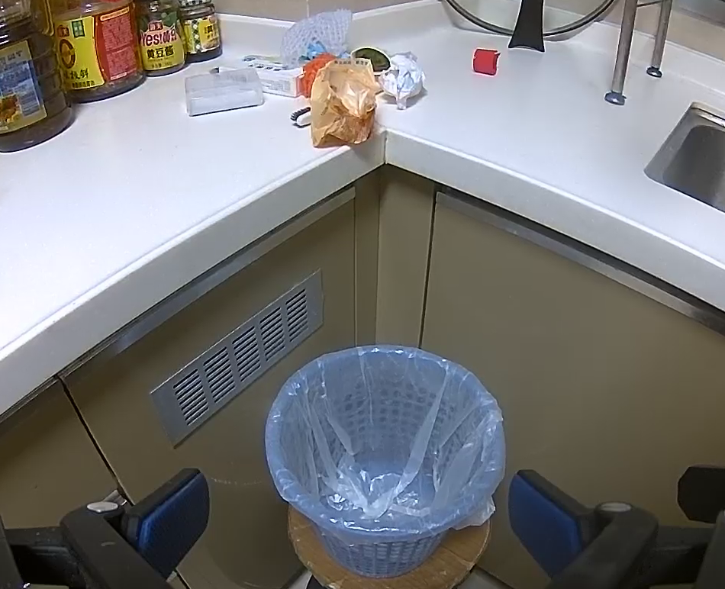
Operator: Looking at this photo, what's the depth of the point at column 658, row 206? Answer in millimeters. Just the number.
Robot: 383
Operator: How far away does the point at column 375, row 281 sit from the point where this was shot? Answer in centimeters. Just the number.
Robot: 56.3
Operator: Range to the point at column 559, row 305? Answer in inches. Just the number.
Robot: 17.5
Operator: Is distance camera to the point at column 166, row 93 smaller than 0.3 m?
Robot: No.
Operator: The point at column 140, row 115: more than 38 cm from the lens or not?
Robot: Yes.
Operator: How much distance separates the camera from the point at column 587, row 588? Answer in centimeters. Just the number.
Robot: 6.7
